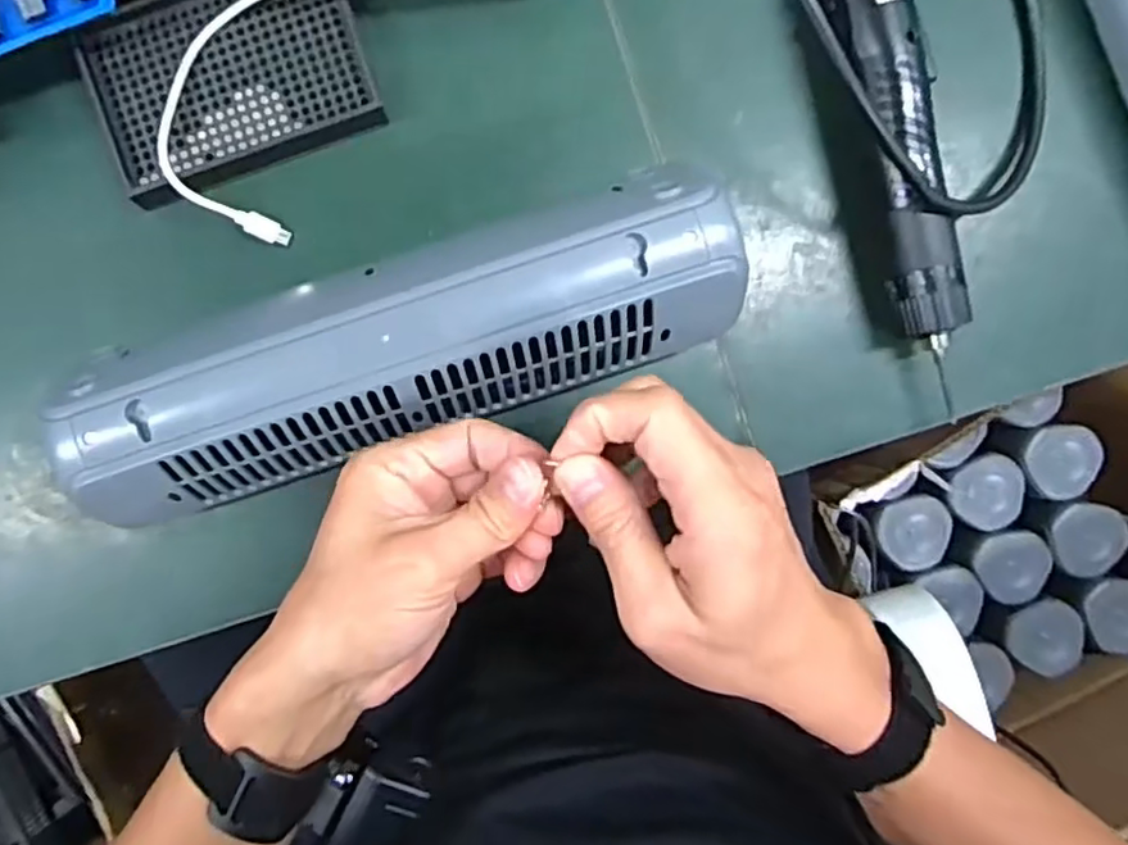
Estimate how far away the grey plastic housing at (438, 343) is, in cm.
34.5
